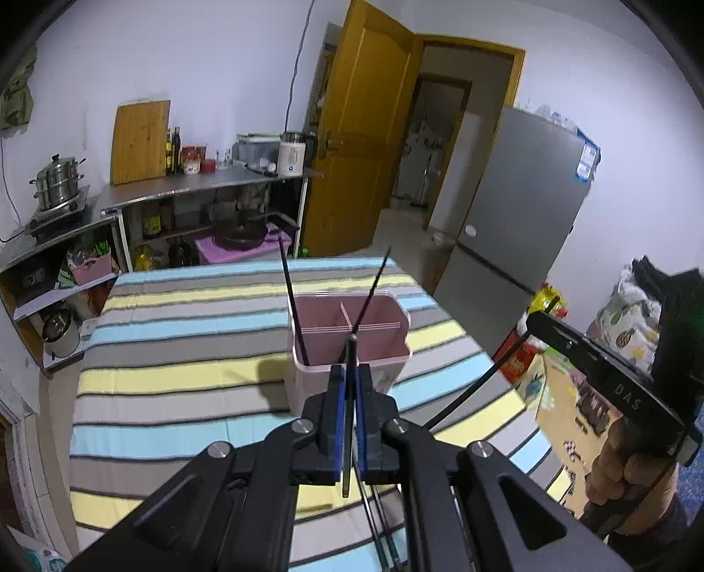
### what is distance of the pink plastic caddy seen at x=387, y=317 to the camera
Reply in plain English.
Estimated at 373 mm.

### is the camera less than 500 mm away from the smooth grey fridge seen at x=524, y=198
no

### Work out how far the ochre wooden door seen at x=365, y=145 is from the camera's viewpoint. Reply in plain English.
1658 mm from the camera.

